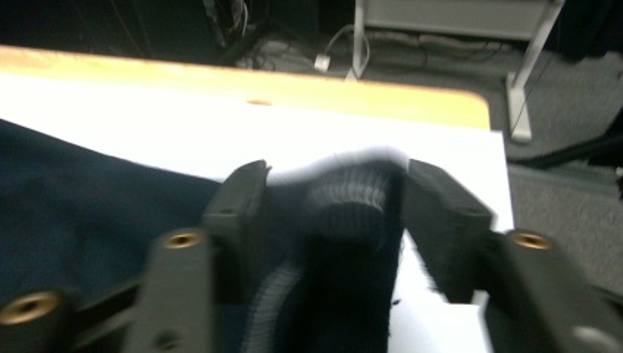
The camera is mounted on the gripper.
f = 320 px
camera-to-pixel x=78, y=99 distance ... 14.8 inches
camera depth of pixel x=407, y=337 ... 7.1 inches
depth to pixel x=570, y=130 ... 51.9 inches
pixel x=581, y=128 z-depth ... 52.0 inches
farther of pixel x=105, y=215 and pixel x=579, y=202 ... Pixel x=579, y=202
camera-to-pixel x=81, y=169 distance ... 10.6 inches
